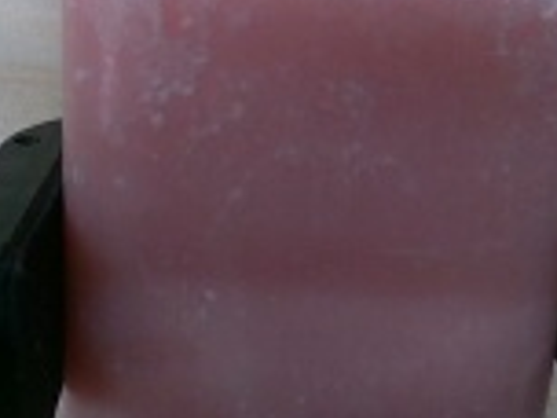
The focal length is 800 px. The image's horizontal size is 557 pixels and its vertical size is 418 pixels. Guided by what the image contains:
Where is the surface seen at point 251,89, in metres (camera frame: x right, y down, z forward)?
(-0.003, -0.011, 0.071)

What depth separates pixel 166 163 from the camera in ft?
0.242

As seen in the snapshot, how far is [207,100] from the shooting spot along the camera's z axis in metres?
0.071

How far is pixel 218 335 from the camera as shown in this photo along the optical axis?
3.15 inches

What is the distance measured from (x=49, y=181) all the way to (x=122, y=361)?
0.78 inches

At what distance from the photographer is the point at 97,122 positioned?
0.073 m

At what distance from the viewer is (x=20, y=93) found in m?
0.102

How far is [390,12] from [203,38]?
0.016 m

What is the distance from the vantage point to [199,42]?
0.069m

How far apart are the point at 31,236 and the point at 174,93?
0.019 m

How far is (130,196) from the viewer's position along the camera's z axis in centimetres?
7.5

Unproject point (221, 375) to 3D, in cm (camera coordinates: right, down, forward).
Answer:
(-0.6, 1.6, 8.2)

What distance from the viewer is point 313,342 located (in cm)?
8.0

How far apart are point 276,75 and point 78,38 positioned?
0.061 feet

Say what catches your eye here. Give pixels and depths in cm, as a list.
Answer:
- pink bar (335, 236): 7.7 cm
